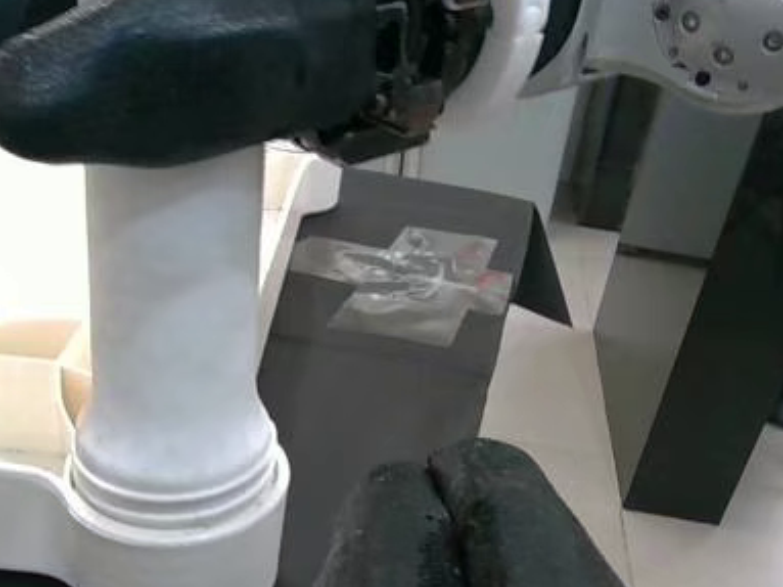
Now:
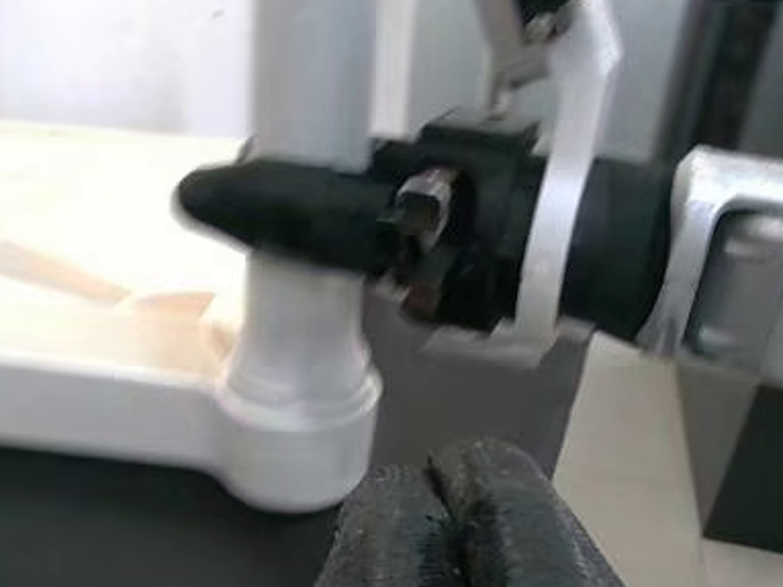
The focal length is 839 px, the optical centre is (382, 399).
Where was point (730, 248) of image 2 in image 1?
moved
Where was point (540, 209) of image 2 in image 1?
moved
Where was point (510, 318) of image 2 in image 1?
moved
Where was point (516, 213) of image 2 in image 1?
moved
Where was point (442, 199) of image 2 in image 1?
moved
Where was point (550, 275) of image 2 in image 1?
moved
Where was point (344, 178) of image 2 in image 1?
moved
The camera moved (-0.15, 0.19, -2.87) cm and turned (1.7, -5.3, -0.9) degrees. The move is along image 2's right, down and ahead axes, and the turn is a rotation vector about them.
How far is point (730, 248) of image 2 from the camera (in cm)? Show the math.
Match in image 1: it moved, so can't triangulate
Depth ≈ 22.6 cm
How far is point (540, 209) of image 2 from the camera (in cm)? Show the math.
Match in image 1: it moved, so can't triangulate
Depth ≈ 23.0 cm
